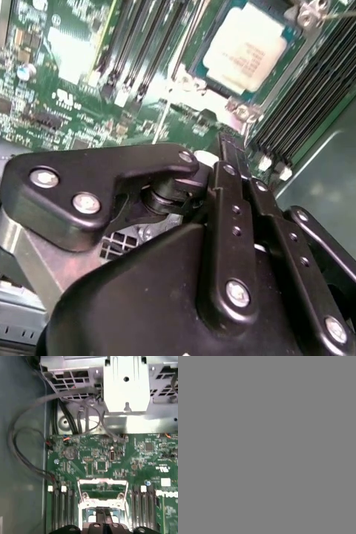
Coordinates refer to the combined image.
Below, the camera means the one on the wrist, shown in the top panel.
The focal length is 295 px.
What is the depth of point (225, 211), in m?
0.092
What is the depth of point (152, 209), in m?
0.112
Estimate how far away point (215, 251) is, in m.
0.074
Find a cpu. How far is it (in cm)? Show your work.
Location: (242, 52)
Endpoints: (216, 32), (273, 66)
Span in the image = sqrt((273 - 216)**2 + (66 - 32)**2) = 66 px
Real span ~ 4.3 cm
Depth = focal length * real span / span in the image = 295 * 4.3 / 66 = 19.2 cm
